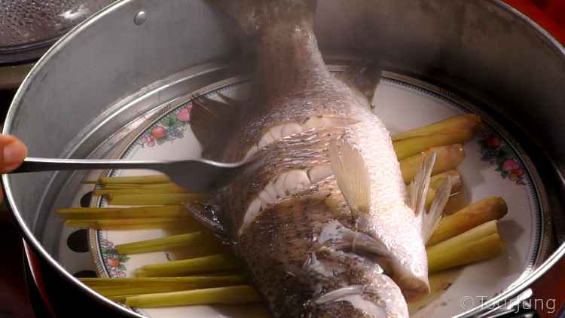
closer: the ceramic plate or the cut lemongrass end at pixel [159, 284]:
the cut lemongrass end
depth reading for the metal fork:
56.1 centimetres
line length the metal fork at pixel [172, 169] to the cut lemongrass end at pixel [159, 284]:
7.1 centimetres
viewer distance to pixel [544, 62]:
61.8 centimetres
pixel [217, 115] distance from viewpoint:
63.2 centimetres
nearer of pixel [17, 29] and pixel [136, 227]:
pixel [136, 227]
